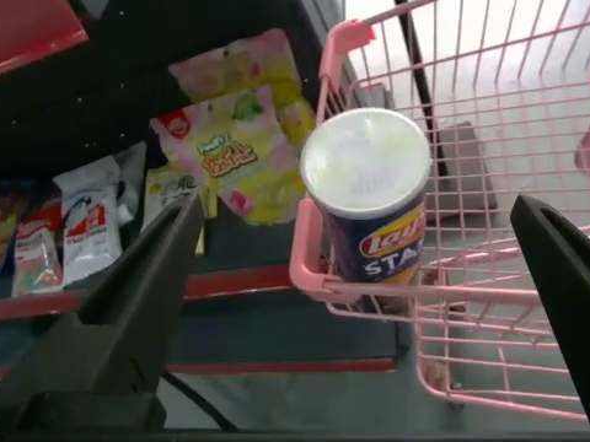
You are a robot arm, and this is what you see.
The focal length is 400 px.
> Which has the lower depth value, pixel (x=406, y=295) or pixel (x=95, y=236)?
pixel (x=406, y=295)
> Work out how far pixel (x=268, y=38) is from the camera's viewpoint. (Unit: inches) Number only.
20.7
> Give me the depth of pixel (x=210, y=323). (Unit: inches) Number only.
41.9
